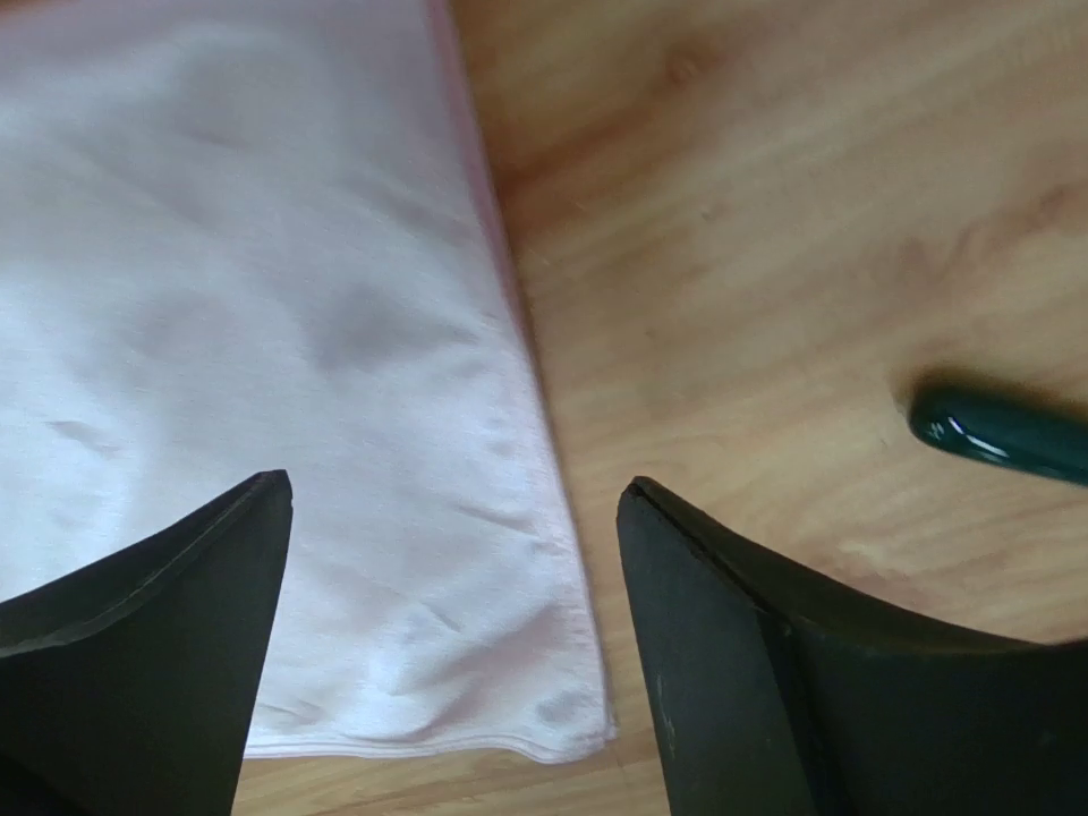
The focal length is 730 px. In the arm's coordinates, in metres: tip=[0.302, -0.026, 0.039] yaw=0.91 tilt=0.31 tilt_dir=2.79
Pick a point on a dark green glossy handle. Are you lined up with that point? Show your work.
Dark green glossy handle: at (1048, 447)
Going straight down, the gripper lands at: (462, 417)
Offset right in the picture ≈ 0.122 m
Offset up in the picture ≈ 0.006 m (measured in the arm's xy plane; from this camera angle, the point appears below the landing spot)
Picture right, in the arm's axes = (cos(yaw), sin(yaw)) = (cos(0.91), sin(0.91)) = (0.614, 0.790)
Picture up, in the arm's axes = (-sin(yaw), cos(yaw)) = (-0.790, 0.614)
Move = offset right × picture right + offset up × picture up = 0.122 × (0.614, 0.790) + 0.006 × (-0.790, 0.614) = (0.070, 0.100) m
New position = tip + move = (0.302, -0.026) + (0.070, 0.100) = (0.372, 0.074) m
Distance to move = √(0.070² + 0.100²) = 0.122 m
Lined up (within 0.02 m)? 0.122 ≥ 0.02, so no
